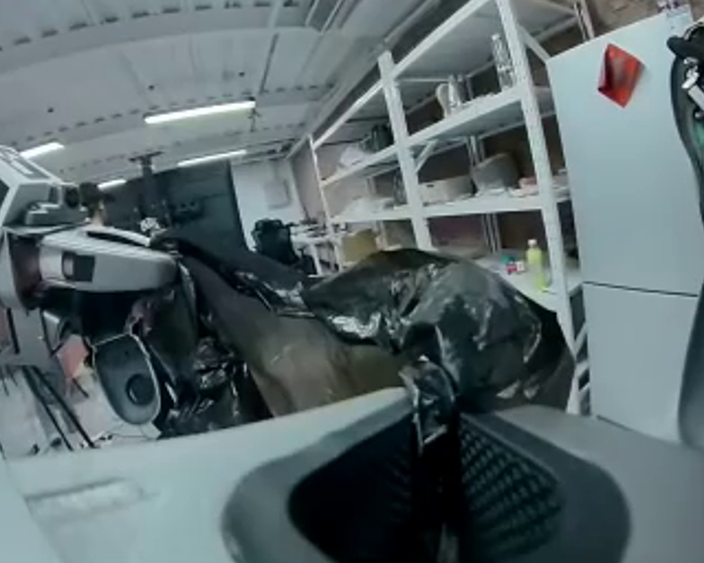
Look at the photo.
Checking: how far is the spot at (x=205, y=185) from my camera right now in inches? Somewhere near 96.6 inches.
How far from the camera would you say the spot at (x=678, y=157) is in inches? I'd estimate 23.7 inches.
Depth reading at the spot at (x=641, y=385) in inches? The depth is 37.3 inches.
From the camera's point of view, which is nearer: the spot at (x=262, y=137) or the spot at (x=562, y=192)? The spot at (x=562, y=192), I think.
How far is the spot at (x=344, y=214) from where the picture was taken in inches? I'd say 132.2 inches.
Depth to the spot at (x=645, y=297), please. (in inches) Maybe 33.3 inches.
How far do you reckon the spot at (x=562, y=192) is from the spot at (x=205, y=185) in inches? It comes to 94.6 inches.
